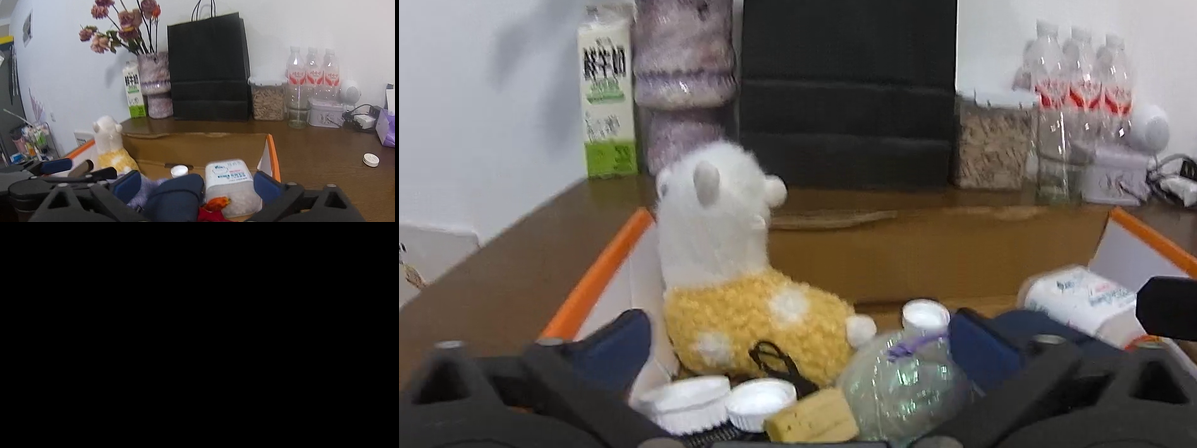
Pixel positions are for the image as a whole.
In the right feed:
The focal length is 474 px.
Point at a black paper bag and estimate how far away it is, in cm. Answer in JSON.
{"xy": [846, 52], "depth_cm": 52.8}
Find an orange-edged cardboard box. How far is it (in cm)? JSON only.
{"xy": [595, 279], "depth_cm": 19.8}
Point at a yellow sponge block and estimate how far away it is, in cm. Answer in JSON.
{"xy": [812, 417], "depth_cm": 16.3}
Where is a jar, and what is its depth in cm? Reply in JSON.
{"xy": [991, 138], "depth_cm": 54.6}
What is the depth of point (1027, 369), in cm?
8.1
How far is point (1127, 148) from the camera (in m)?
0.564
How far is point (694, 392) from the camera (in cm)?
18.2
